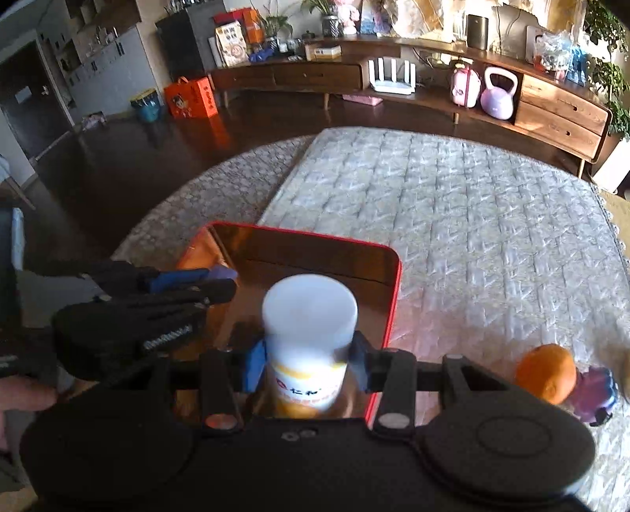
pixel of the quilted grey mat: (473, 221)
